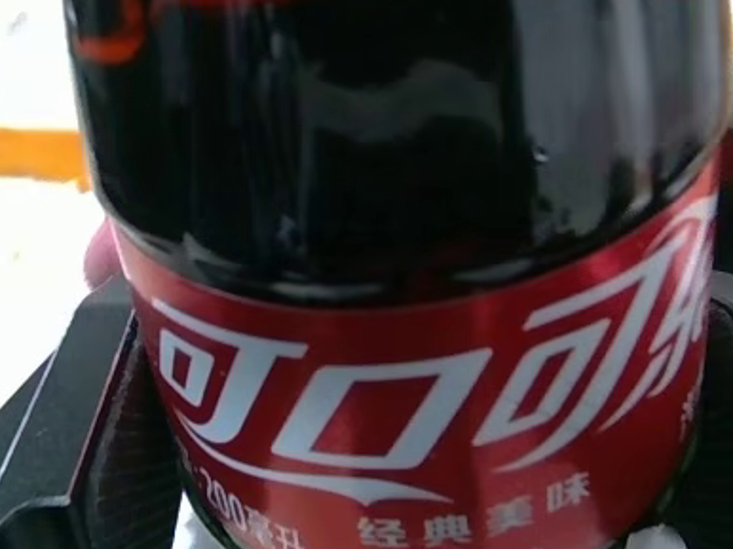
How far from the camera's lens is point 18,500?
0.180 feet

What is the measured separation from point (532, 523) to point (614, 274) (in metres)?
0.021

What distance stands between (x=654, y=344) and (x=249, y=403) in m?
0.031

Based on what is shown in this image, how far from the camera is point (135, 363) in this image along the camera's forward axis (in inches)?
2.60

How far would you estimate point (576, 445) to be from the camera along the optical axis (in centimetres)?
5.9

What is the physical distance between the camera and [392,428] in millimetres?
55

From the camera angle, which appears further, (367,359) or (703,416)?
(703,416)

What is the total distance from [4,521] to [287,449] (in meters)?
0.022

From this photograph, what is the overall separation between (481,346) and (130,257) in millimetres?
27

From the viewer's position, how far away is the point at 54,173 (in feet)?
1.192

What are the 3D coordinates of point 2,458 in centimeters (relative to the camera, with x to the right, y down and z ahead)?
(-2.9, 1.5, 5.8)

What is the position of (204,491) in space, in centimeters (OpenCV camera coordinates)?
(-1.4, 1.9, 6.6)

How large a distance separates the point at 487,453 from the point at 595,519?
14 millimetres

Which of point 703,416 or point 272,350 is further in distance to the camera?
point 703,416

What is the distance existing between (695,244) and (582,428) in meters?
0.017

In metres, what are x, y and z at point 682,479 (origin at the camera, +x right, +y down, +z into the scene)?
(0.029, 0.019, 0.074)

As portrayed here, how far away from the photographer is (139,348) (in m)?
0.067

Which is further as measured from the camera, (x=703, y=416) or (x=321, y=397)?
(x=703, y=416)

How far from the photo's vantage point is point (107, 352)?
0.067 meters

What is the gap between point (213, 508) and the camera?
67 millimetres

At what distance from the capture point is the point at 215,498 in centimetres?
6.5
